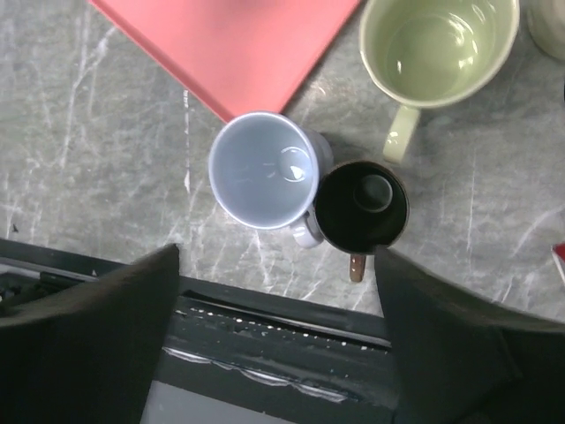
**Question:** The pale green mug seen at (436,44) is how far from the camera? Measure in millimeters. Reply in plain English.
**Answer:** The camera is separated from the pale green mug seen at (436,44) by 277 mm.

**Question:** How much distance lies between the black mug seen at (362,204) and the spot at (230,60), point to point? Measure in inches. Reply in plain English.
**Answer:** As the crow flies, the black mug seen at (362,204) to the spot at (230,60) is 7.5 in.

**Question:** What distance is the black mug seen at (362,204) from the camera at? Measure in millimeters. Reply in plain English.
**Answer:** Relative to the camera, the black mug seen at (362,204) sits at a depth of 319 mm.

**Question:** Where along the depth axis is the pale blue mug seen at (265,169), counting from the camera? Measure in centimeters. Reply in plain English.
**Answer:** Looking through the camera, the pale blue mug seen at (265,169) is about 30.8 cm away.

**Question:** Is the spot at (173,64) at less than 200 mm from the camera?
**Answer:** No

